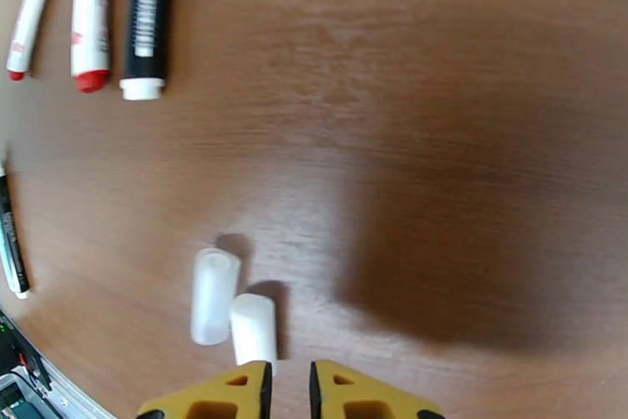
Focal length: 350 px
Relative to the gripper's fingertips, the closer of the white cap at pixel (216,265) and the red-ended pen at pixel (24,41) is the white cap.
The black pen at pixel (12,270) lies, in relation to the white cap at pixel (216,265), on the left side of it in the image.
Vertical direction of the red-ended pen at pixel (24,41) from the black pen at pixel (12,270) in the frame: up
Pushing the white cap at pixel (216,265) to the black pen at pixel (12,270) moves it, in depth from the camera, farther
